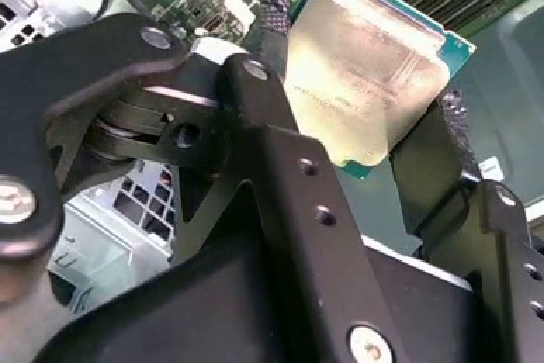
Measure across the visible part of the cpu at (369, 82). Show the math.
True span ~ 4.3 cm
Edges: (288, 31), (422, 116)
Apparent span = sqrt((422 - 288)**2 + (116 - 31)**2) = 159 px
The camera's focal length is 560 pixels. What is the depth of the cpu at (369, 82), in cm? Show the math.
Depth = focal length * true span / apparent span = 560 * 4.3 / 159 = 15.1 cm
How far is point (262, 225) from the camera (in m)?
0.081
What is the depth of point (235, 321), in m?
0.065
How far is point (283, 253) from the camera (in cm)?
7.2
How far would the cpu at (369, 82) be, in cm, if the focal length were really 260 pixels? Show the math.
Depth = focal length * true span / apparent span = 260 * 4.3 / 159 = 7.0 cm
